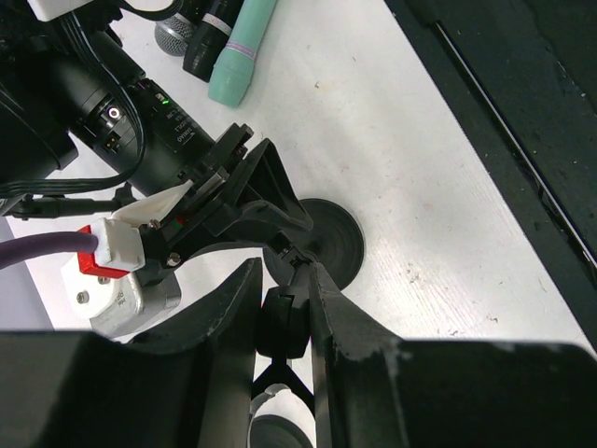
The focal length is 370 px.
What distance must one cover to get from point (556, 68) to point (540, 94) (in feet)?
0.083

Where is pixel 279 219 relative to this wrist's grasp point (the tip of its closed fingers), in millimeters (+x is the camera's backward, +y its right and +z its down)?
(-110, -7, -23)

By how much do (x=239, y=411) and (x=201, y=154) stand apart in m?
0.157

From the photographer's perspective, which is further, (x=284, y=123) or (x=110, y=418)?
(x=284, y=123)

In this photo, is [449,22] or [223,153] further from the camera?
[449,22]

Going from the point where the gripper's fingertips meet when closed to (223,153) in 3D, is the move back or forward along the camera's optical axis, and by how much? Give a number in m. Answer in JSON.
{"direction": "forward", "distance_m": 0.068}

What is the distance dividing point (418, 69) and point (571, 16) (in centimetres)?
13.6

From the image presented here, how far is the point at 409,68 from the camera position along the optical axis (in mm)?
390

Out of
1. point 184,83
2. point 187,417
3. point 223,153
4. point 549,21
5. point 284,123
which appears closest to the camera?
point 187,417

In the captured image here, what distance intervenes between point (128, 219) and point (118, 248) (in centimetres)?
1.8

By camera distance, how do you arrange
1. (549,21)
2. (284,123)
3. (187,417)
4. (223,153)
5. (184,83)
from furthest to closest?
(184,83), (284,123), (549,21), (223,153), (187,417)

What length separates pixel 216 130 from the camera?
1.573 feet

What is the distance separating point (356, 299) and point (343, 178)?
141mm

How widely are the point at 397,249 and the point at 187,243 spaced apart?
0.263 m

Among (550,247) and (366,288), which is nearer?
(550,247)

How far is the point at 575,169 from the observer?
0.343 m

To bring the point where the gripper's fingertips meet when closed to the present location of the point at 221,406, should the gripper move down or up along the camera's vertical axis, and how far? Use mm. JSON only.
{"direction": "down", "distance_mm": 22}

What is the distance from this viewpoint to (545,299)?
36.2cm

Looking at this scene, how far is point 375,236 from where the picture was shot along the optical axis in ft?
1.369

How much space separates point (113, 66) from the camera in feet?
0.645

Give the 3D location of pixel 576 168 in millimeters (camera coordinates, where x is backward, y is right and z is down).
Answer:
(-343, 264, -56)

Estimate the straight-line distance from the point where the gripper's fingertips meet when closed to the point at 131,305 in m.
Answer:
0.069

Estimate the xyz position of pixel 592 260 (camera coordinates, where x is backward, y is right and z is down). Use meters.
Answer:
(-0.347, 0.283, 0.031)

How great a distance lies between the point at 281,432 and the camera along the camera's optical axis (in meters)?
0.468

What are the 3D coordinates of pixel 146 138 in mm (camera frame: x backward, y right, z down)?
(-207, -85, -51)

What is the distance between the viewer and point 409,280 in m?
0.408

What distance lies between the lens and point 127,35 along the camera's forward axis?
0.520 m
